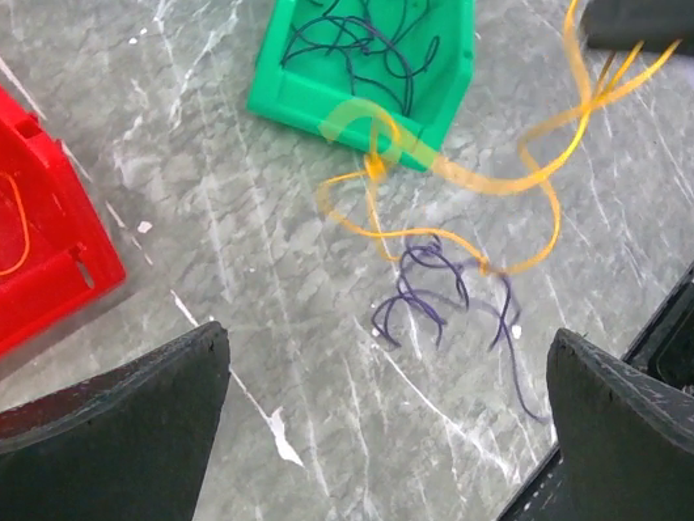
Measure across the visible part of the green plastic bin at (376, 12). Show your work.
Real size ~ 12.7 cm
Edges: (262, 48), (473, 53)
Size in the image = sqrt((473 - 262)**2 + (53 - 48)**2) = 211 px
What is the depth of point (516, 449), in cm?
36.1
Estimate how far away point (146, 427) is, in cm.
10.2
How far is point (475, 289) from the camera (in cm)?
39.2
